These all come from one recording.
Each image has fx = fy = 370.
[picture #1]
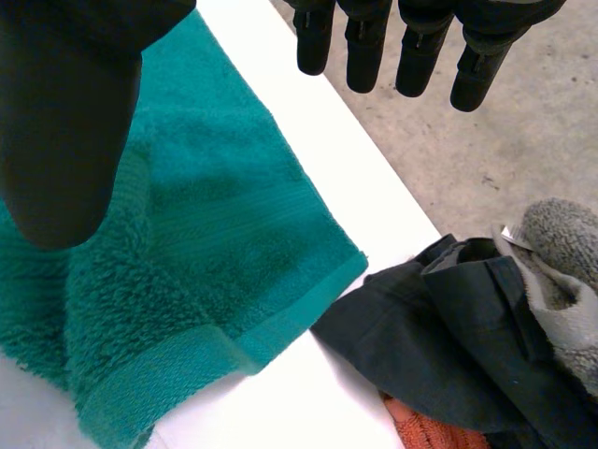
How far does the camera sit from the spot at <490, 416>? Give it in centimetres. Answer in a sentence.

The distance between the lens and the spot at <490, 416> is 21 cm.

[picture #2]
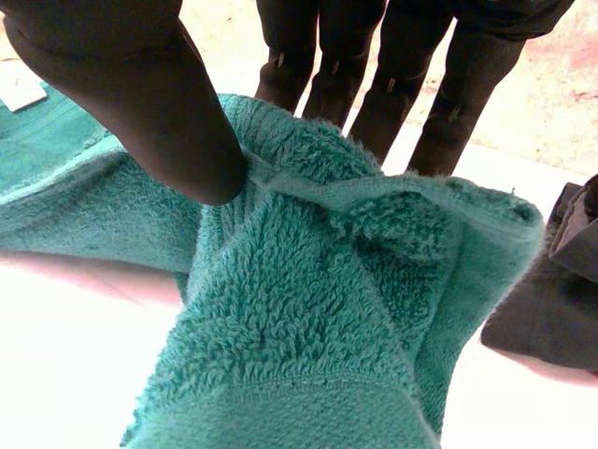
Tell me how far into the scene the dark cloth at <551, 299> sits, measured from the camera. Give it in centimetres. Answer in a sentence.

The depth at the dark cloth at <551, 299> is 26 cm.

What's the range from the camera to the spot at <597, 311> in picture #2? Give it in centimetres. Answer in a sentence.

Relative to the camera, the spot at <597, 311> in picture #2 sits at a depth of 24 cm.

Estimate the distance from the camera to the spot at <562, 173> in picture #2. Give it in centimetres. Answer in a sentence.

The z-distance from the camera to the spot at <562, 173> in picture #2 is 56 cm.

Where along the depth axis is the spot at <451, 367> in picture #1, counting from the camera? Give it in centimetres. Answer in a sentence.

The distance between the lens and the spot at <451, 367> in picture #1 is 22 cm.

